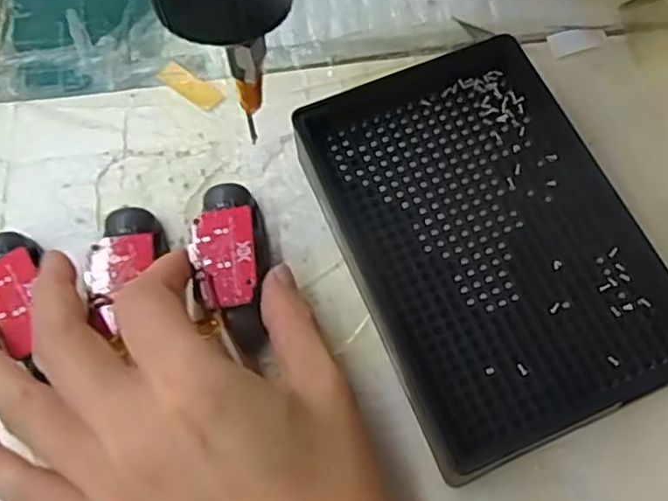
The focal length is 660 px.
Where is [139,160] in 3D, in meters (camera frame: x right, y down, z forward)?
(-0.076, -0.035, 0.273)

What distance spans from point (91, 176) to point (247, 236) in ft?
0.259

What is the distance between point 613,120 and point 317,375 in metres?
0.160

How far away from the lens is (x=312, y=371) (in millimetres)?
200

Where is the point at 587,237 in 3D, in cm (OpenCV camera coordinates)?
(8.9, -0.5, 22.5)

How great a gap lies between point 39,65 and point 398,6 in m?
0.156

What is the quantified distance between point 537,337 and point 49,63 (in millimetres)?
235

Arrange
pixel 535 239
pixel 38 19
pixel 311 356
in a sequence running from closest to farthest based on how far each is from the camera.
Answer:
pixel 311 356, pixel 535 239, pixel 38 19

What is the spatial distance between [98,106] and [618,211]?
0.694 feet

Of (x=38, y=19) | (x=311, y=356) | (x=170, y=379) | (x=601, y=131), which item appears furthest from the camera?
(x=38, y=19)

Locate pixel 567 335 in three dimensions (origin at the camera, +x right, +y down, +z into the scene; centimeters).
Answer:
(7.6, 2.8, 21.1)

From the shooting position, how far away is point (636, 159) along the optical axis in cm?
25.1

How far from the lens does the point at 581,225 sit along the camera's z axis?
22.7cm

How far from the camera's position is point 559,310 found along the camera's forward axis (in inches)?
8.46

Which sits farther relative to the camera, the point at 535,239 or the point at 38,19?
the point at 38,19

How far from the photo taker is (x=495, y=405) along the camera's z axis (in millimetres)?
204

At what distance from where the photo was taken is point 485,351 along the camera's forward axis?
0.212 metres

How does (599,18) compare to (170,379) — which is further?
(599,18)

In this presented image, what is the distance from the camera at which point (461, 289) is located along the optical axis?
22.2 cm

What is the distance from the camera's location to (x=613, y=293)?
21.5 cm

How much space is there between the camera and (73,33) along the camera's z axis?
30.6 centimetres

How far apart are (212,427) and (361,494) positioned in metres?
0.044

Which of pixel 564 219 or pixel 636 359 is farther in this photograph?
pixel 564 219
